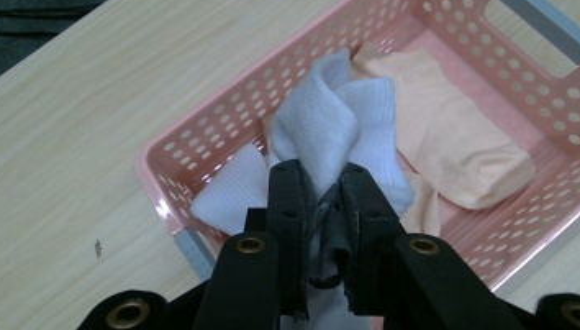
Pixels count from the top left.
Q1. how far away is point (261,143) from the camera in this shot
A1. About 32.2 centimetres.

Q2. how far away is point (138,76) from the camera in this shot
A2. About 35.4 centimetres.

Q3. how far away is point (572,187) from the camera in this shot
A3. About 24.4 centimetres.

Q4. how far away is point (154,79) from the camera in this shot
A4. About 35.2 centimetres.

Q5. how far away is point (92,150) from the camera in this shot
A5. About 33.6 centimetres.

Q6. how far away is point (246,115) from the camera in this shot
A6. About 29.7 centimetres.

